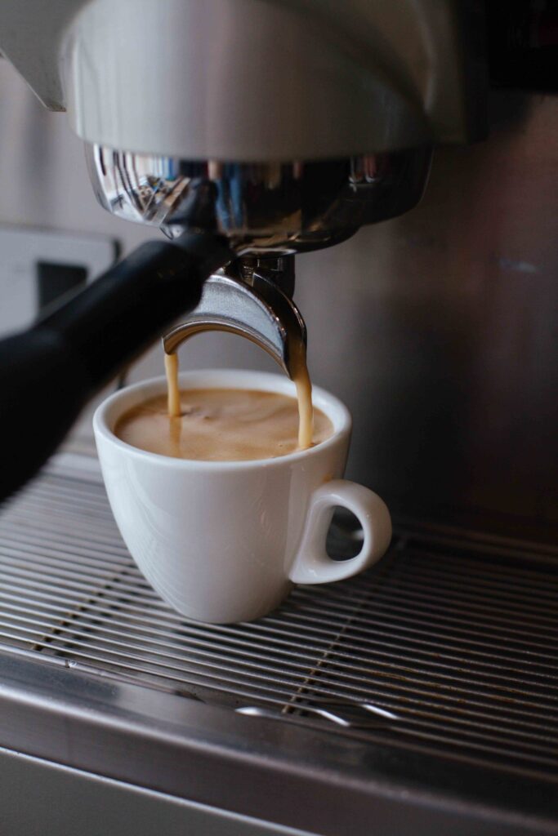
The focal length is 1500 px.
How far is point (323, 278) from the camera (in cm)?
50.6
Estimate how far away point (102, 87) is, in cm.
37.6
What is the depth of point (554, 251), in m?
0.471
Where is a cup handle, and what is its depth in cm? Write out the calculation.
Location: (319, 526)
Edge pixels: (302, 583), (372, 491)
Size in the image = √((372 − 302)² + (583 − 491)²) = 116 px
Physical size ≈ 3.4 cm
Depth = focal length × physical size / size in the image = 1500 × 3.4 / 116 = 44.0 cm
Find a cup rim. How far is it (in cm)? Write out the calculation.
Location: (236, 381)
Edge pixels: (93, 416), (349, 416)
Size in the image = 349 − 93 = 256 px
Physical size ≈ 8.1 cm
Depth = focal length × physical size / size in the image = 1500 × 8.1 / 256 = 47.5 cm
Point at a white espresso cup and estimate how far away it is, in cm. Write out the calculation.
Location: (234, 510)
Edge pixels: (105, 482), (389, 540)
Size in the image = √((389 − 105)² + (540 − 482)²) = 290 px
Physical size ≈ 8.6 cm
Depth = focal length × physical size / size in the image = 1500 × 8.6 / 290 = 44.5 cm
